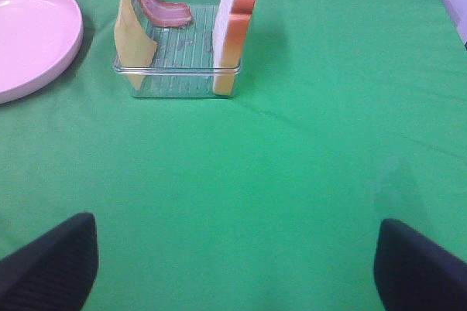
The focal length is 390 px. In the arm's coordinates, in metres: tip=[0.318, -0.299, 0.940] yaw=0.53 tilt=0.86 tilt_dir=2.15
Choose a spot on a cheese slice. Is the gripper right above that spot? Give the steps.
Cheese slice: pixel (135, 49)
Spot straight below the gripper: (249, 310)
Gap right in the picture ≈ -0.121 m
Gap up in the picture ≈ 0.269 m
Picture right, in the arm's axes = (cos(yaw), sin(yaw)) = (cos(0.53), sin(0.53)) = (0.863, 0.506)
Picture up, in the arm's axes = (-sin(yaw), cos(yaw)) = (-0.506, 0.863)
Move = gap right · picture right + gap up · picture up = -0.121 · (0.863, 0.506) + 0.269 · (-0.506, 0.863) = (-0.241, 0.171) m
Goal = tip + move = (0.318, -0.299) + (-0.241, 0.171) = (0.077, -0.128) m
Distance to move = √((-0.241)² + 0.171²) = 0.296 m
Lined up (within 0.02 m)? 0.296 ≥ 0.02, so no
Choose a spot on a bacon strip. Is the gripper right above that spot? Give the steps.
Bacon strip: pixel (165, 14)
Spot straight below the gripper: (249, 310)
Gap right in the picture ≈ -0.104 m
Gap up in the picture ≈ 0.359 m
Picture right, in the arm's axes = (cos(yaw), sin(yaw)) = (cos(0.53), sin(0.53)) = (0.863, 0.506)
Picture up, in the arm's axes = (-sin(yaw), cos(yaw)) = (-0.506, 0.863)
Move = gap right · picture right + gap up · picture up = -0.104 · (0.863, 0.506) + 0.359 · (-0.506, 0.863) = (-0.271, 0.257) m
Goal = tip + move = (0.318, -0.299) + (-0.271, 0.257) = (0.047, -0.042) m
Distance to move = √((-0.271)² + 0.257²) = 0.373 m
Lined up (within 0.02 m)? 0.373 ≥ 0.02, so no
